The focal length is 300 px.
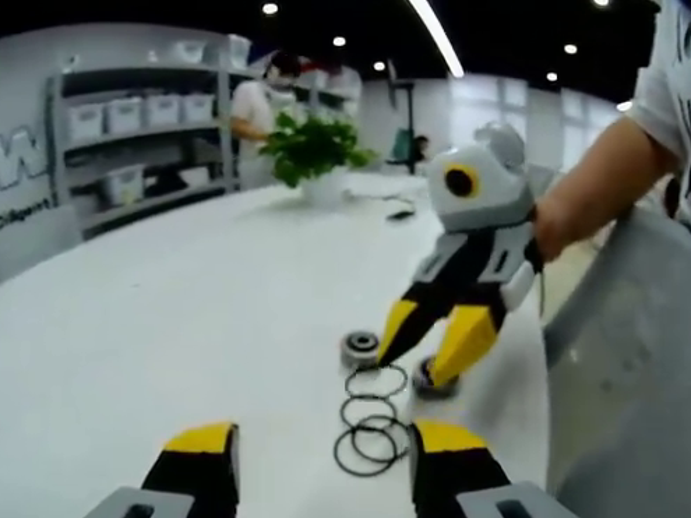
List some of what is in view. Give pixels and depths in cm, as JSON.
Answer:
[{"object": "table", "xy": [144, 307], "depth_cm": 34.8}]

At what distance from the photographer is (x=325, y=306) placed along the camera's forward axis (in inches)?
14.35

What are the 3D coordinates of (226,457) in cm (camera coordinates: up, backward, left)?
(-6.2, -7.2, 3.6)

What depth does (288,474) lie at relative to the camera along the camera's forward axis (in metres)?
0.15

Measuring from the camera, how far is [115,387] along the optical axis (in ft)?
0.67

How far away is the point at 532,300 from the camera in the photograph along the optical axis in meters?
0.38

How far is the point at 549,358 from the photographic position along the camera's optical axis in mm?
291

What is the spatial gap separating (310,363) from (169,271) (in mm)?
363

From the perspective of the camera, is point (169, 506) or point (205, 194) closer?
point (169, 506)

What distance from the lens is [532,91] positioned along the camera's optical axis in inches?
151.25

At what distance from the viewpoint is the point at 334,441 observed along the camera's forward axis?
0.18 metres

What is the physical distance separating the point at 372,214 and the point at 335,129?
0.979 ft

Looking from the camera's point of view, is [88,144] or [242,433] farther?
[88,144]

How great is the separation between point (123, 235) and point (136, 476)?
875mm

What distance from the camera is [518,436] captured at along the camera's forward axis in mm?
174

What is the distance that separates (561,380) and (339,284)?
325 millimetres

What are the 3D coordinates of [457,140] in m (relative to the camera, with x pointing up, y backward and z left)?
(2.126, -4.726, -2.000)

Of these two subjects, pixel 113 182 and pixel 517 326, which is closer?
pixel 517 326
